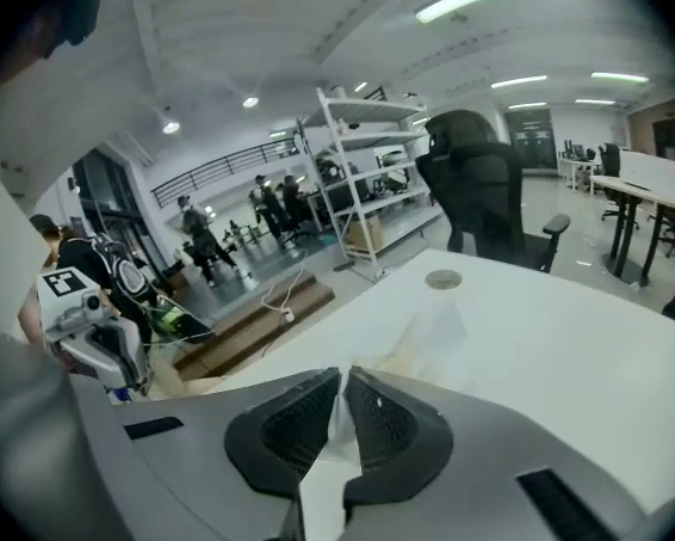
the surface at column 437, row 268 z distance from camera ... 29.4 cm
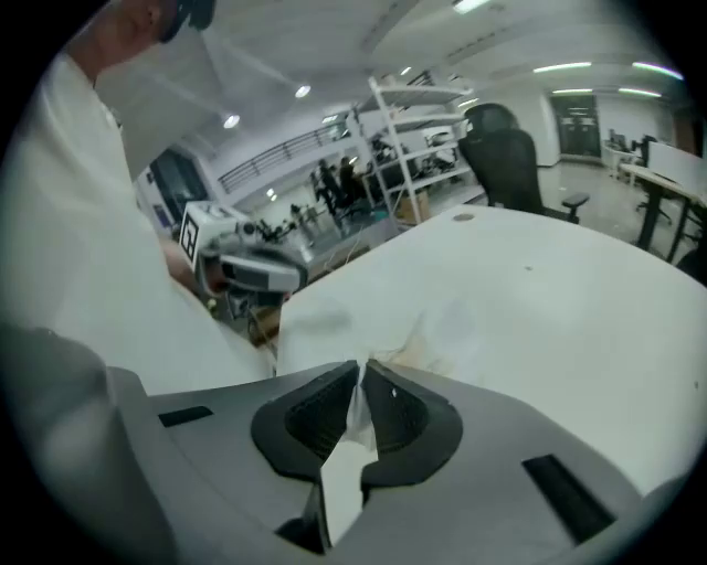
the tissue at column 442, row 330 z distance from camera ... 18.0 cm
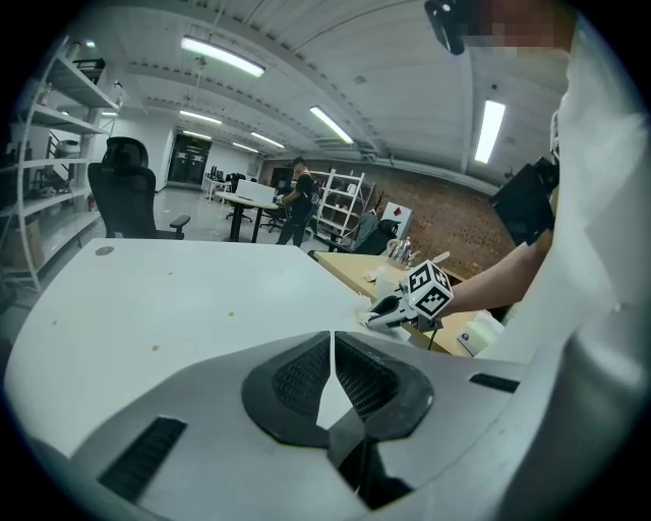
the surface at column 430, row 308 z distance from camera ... 25.2 cm
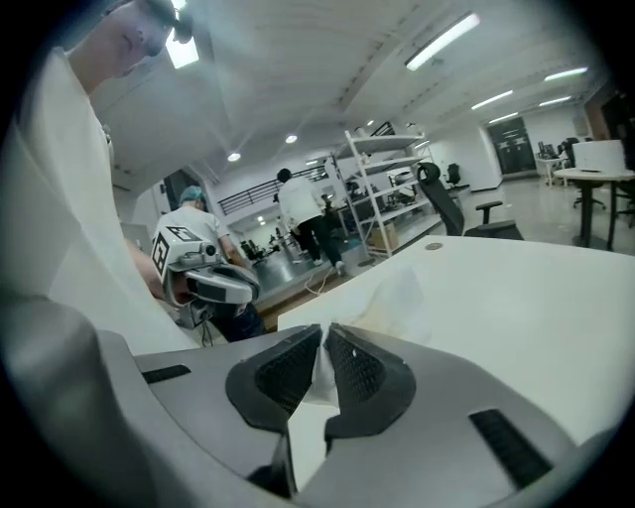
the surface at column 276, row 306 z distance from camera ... 195.1 cm
